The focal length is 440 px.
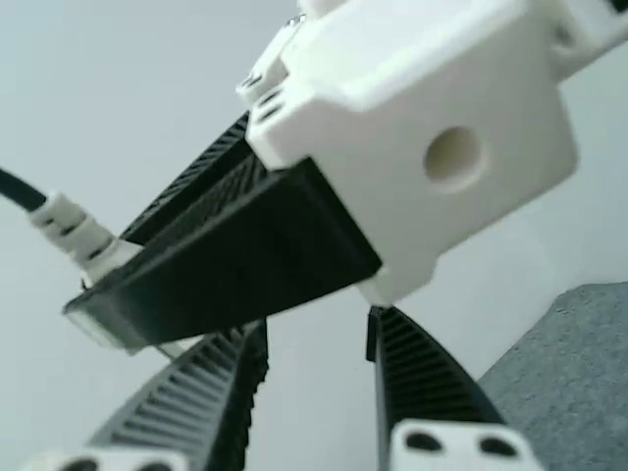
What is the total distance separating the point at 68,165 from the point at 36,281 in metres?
0.139

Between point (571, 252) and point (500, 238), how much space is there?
0.145 metres

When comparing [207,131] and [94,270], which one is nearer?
[94,270]

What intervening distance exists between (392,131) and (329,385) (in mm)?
540

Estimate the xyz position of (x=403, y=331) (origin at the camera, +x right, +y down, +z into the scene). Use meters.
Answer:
(0.022, 0.023, 0.108)

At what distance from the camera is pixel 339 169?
7.4cm

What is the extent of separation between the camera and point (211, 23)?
601mm

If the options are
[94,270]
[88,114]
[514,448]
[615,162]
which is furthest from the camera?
[615,162]

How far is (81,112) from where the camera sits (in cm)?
53.2

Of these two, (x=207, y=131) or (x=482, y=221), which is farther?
(x=207, y=131)

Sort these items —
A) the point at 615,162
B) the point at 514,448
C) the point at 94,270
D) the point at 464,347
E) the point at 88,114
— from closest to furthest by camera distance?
the point at 514,448 → the point at 94,270 → the point at 88,114 → the point at 464,347 → the point at 615,162

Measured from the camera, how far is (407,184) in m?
0.076

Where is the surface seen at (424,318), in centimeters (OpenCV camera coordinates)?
(16.9, 12.4, 66.5)

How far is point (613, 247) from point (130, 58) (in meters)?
0.836

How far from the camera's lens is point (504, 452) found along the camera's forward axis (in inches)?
2.86

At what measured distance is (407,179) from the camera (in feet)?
0.248

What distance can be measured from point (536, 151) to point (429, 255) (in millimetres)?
25

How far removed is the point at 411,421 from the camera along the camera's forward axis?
81mm

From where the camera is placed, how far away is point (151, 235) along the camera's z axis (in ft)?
0.408

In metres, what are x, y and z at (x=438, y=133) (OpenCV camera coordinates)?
(0.021, -0.017, 0.074)

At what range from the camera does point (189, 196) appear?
0.416 feet

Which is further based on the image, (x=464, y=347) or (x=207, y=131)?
(x=464, y=347)

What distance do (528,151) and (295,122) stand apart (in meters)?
0.040
